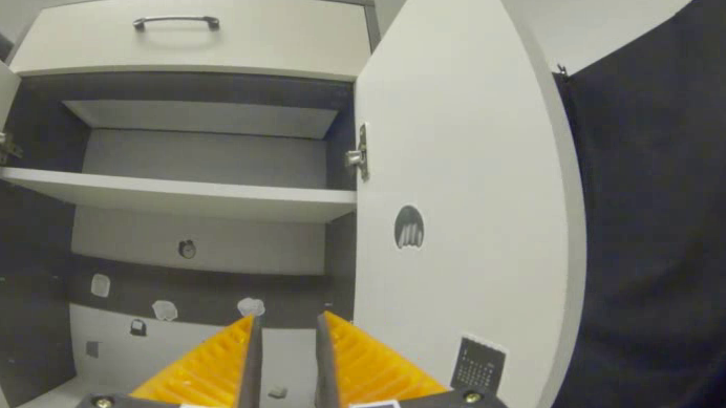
- Along the viewing direction, how far away is the handled drawer at column 189, row 35, in inches?
- About 13.2 in
- I'd like to know which is nearer the camera: the shoe cabinet at column 184, row 188 or the point at column 349, row 84.
- The shoe cabinet at column 184, row 188
- Report the depth value at the point at column 81, row 198. (Unit: inches)
- About 15.6 in
- Tell me if the point at column 529, row 147 is beyond 13 in from the camera.
- No
- Tell me the distance between the camera and the point at column 417, row 94. (Unit: inches)
- About 9.7 in
